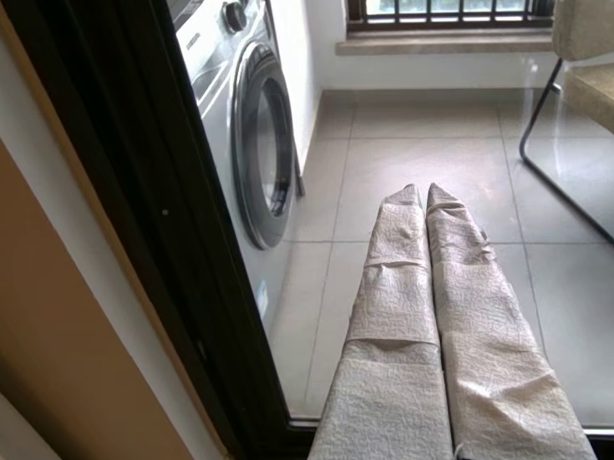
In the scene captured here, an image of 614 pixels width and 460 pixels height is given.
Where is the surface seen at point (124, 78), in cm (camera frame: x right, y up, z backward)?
(-20.2, 17.0, -65.7)

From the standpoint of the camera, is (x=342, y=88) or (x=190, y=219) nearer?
(x=190, y=219)

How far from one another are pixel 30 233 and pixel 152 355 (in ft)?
0.952

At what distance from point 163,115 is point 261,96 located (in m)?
0.593

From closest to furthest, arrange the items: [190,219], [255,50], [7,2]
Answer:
[7,2], [190,219], [255,50]

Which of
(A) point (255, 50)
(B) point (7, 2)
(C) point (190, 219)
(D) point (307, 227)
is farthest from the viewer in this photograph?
(D) point (307, 227)

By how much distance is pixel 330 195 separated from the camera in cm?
183.0

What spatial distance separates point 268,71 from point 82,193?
2.285ft

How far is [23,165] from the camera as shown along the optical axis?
59.9cm

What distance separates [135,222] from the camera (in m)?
0.746

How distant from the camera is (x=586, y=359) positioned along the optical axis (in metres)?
1.276

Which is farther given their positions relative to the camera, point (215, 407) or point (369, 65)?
point (369, 65)

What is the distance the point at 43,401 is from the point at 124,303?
0.837ft

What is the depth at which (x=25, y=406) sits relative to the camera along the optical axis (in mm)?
918

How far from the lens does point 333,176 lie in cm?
189.6

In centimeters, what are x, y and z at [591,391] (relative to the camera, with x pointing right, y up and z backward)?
(67.8, -38.9, -121.2)

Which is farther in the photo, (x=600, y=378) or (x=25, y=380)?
(x=600, y=378)

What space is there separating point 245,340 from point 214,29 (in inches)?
22.90

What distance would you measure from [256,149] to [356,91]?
1.088 meters

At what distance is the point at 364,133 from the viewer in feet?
6.697

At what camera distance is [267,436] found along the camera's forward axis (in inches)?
46.32

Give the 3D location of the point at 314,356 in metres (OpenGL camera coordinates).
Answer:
(0.027, -0.329, -1.407)

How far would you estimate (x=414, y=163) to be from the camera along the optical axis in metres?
1.894
